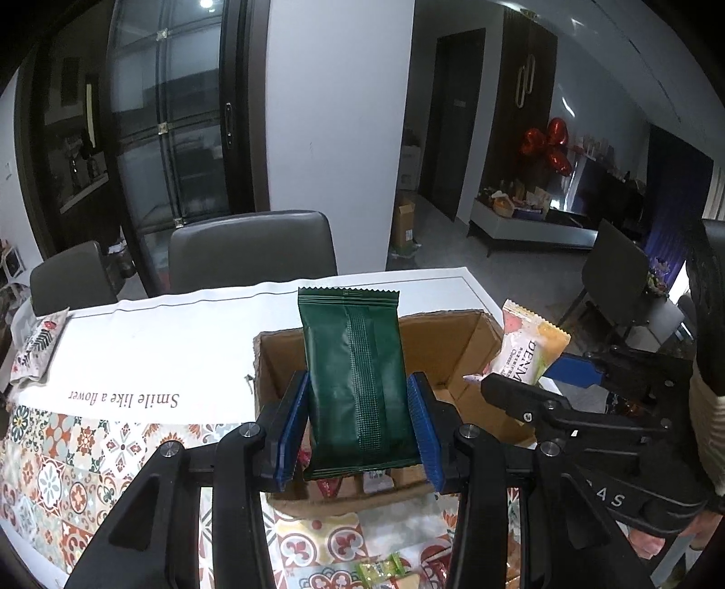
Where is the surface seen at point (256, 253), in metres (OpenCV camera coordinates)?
(-0.211, -0.113, 0.538)

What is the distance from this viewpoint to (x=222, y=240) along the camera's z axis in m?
0.52

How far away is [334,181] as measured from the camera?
1145 mm

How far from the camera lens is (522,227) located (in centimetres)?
197.5

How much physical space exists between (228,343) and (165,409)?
0.15m

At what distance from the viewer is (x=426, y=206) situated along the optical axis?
2897mm

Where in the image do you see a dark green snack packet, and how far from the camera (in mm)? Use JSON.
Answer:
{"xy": [353, 380], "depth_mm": 113}

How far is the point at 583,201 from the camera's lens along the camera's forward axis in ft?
7.51

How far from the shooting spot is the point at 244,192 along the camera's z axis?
3.745ft

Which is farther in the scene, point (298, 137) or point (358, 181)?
point (358, 181)

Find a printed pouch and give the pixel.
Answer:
(37, 340)

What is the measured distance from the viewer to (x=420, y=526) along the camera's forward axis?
9.09 inches

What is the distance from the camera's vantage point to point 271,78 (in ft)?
2.51

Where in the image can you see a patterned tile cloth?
(67, 463)

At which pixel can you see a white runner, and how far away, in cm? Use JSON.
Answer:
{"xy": [182, 344], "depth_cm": 39.7}

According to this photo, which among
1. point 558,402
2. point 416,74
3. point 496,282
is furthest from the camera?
point 416,74

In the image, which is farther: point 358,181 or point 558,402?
point 358,181

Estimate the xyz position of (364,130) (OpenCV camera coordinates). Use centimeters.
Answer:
(2.5, -75.7, 101.2)

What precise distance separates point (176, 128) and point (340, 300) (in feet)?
4.42

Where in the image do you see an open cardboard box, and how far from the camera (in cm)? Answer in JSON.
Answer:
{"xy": [458, 358], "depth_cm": 32.5}

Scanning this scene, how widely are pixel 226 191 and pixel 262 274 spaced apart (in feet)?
2.88

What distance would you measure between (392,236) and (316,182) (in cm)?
53.6
